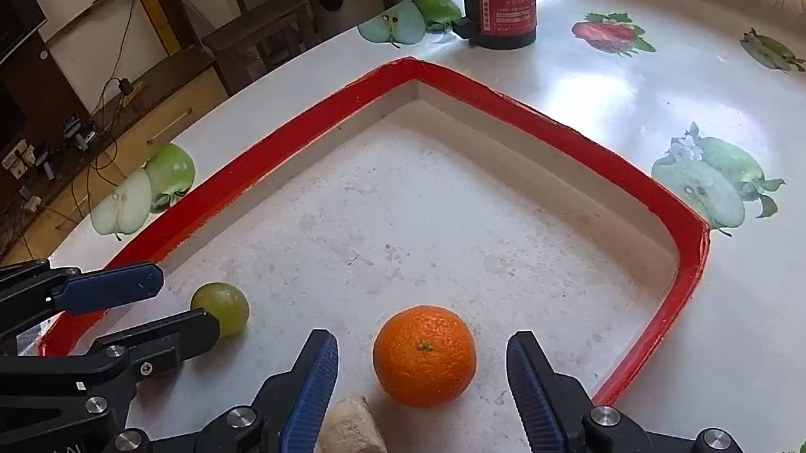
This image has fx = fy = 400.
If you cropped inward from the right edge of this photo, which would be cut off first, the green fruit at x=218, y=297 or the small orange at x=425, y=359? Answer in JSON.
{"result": "the small orange"}
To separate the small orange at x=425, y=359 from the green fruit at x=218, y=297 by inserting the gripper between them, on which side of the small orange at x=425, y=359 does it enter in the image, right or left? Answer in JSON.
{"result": "left"}
